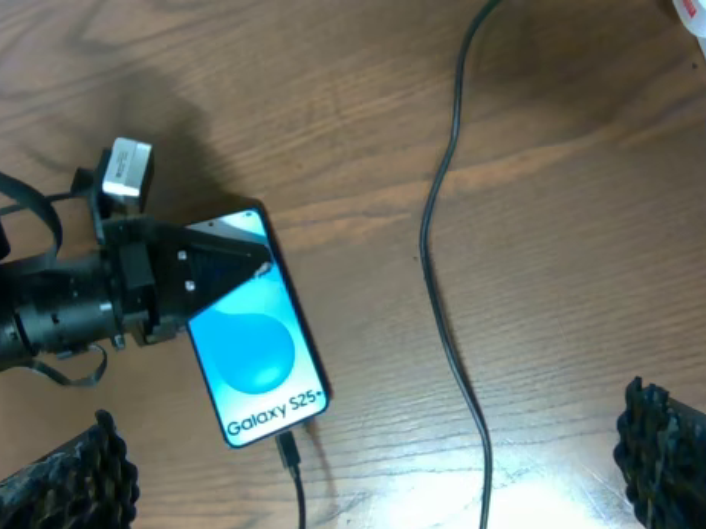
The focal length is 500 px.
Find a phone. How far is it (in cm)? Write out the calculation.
Location: (248, 331)
Endpoints: (195, 343), (298, 307)
Size in the image = √((298 - 195)² + (343 - 307)²) = 109 px
Real size ≈ 7.8 cm
Distance = focal length · real size / size in the image = 500 · 7.8 / 109 = 35.8 cm
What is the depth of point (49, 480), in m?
0.07
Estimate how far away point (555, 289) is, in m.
0.32
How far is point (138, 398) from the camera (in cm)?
40.5
